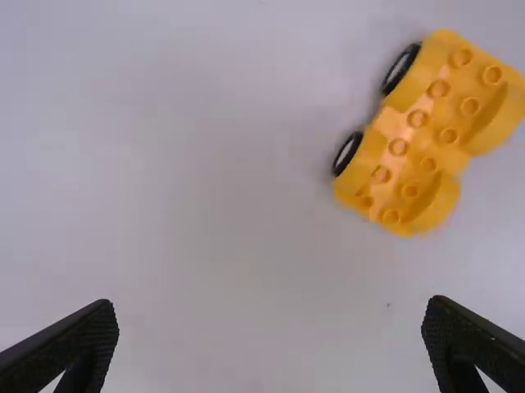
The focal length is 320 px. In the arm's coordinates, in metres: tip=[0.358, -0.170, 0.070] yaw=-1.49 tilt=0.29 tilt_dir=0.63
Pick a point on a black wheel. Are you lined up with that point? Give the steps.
Black wheel: pixel (349, 152)
Going straight down, the gripper lands at: (297, 220)
Gap right in the image ≈ 0.027 m
Gap up in the image ≈ 0.043 m
Image right, in the arm's axes = (cos(yaw), sin(yaw)) = (cos(-1.49), sin(-1.49)) = (0.081, -0.997)
Image up, in the arm's axes = (-sin(yaw), cos(yaw)) = (0.997, 0.081)
Move = gap right × image right + gap up × image up = 0.027 × (0.081, -0.997) + 0.043 × (0.997, 0.081) = (0.045, -0.023) m
New position = tip + move = (0.358, -0.170) + (0.045, -0.023) = (0.403, -0.193) m
Distance to move = √(0.045² + (-0.023)²) = 0.051 m
Lined up (within 0.02 m)? 0.051 ≥ 0.02, so no
